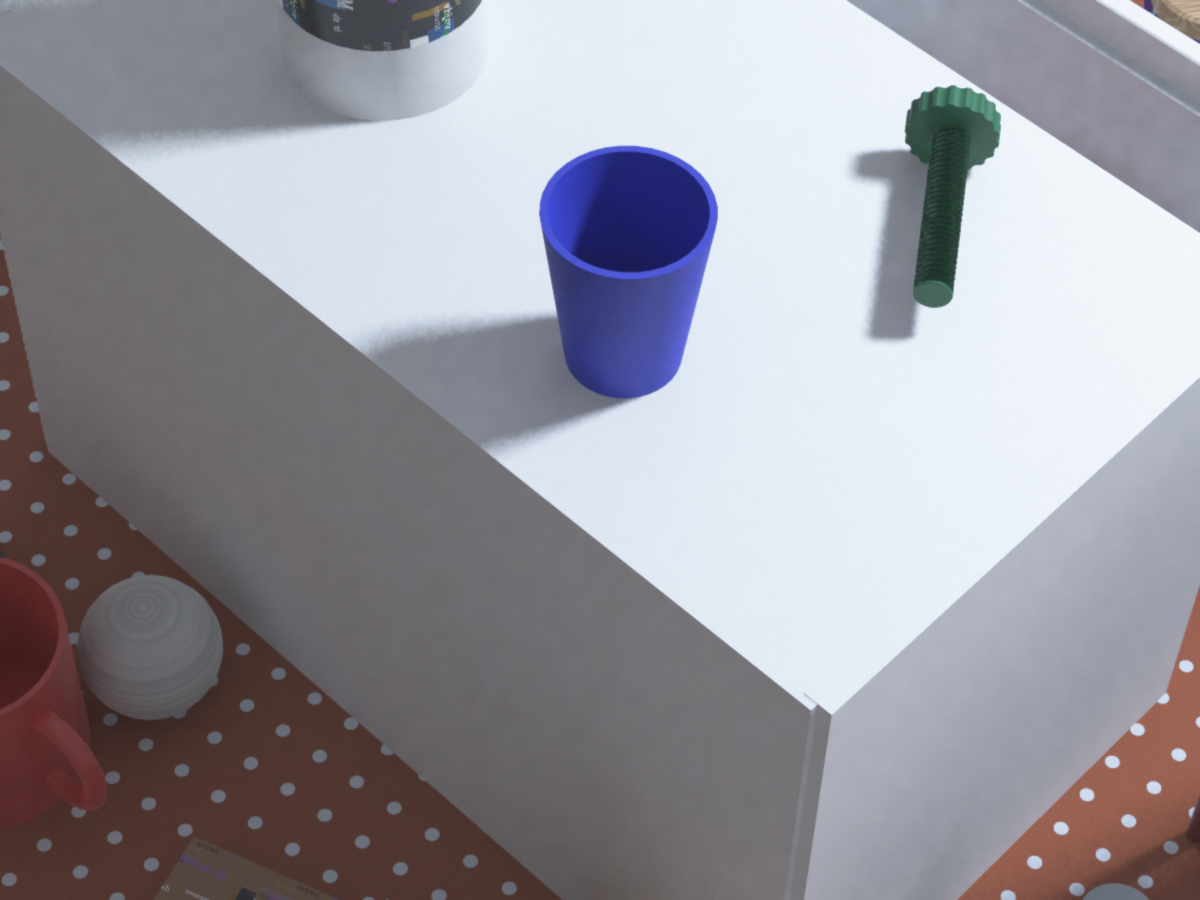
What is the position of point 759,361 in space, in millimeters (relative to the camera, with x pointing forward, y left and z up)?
(1134, -62, 34)

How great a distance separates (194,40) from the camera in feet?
4.050

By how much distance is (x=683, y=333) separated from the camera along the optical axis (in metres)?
1.103

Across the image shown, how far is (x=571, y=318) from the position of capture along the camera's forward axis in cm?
108.9

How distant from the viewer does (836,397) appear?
1124 mm

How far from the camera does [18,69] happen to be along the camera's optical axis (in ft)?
4.010

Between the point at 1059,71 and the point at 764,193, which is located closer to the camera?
the point at 764,193

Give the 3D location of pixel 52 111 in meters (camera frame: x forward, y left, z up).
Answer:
(1.213, 0.226, 0.140)

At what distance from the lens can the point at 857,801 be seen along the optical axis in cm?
112.1

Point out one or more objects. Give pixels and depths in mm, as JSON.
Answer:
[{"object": "ball", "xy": [149, 647], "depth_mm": 1326}, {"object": "cup", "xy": [628, 234], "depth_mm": 1118}]

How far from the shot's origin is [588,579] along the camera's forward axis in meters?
1.106

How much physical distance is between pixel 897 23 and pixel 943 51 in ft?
0.106

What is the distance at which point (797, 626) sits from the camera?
1.060m

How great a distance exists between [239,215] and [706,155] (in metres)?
0.191

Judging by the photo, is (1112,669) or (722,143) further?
(1112,669)

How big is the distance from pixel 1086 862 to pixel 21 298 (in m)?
0.556

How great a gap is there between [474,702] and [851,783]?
0.217 meters

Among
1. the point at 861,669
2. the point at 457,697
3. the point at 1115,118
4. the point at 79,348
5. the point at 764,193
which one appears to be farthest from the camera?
the point at 1115,118
